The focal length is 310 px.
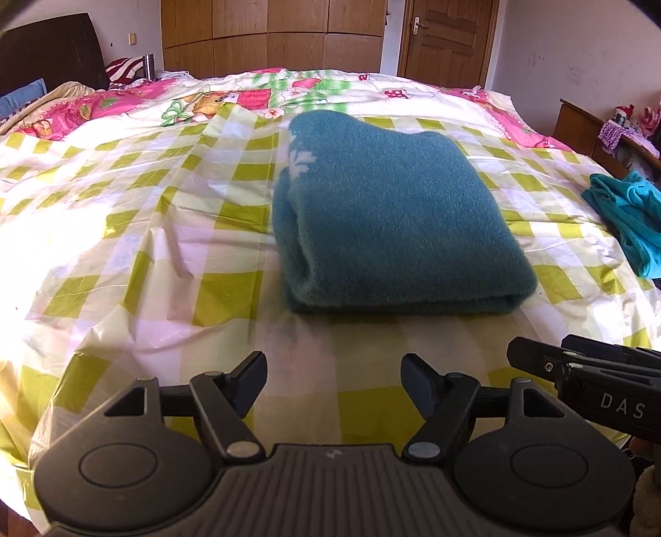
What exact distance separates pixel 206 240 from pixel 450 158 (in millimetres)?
268

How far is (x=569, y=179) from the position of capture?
1.654ft

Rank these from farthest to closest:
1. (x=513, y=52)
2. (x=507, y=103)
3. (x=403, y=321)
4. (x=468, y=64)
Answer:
(x=468, y=64), (x=513, y=52), (x=507, y=103), (x=403, y=321)

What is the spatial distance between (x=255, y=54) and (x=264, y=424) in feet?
7.77

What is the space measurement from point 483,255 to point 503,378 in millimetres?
94

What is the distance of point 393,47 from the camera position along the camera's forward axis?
205.5 centimetres

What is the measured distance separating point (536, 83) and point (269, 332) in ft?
8.98

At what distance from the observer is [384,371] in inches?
7.84

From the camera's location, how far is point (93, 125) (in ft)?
1.58

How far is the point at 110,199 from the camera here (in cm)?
33.0

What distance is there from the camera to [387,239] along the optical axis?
0.688 feet

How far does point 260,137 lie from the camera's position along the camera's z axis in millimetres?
472

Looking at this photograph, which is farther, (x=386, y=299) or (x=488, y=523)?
(x=386, y=299)

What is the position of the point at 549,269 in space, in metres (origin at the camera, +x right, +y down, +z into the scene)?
(0.237, -0.020, 0.279)

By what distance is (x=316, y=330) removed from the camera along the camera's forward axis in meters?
0.22

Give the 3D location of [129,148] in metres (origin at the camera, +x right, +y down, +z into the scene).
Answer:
(-0.410, -0.279, 0.472)

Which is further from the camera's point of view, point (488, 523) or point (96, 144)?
point (96, 144)
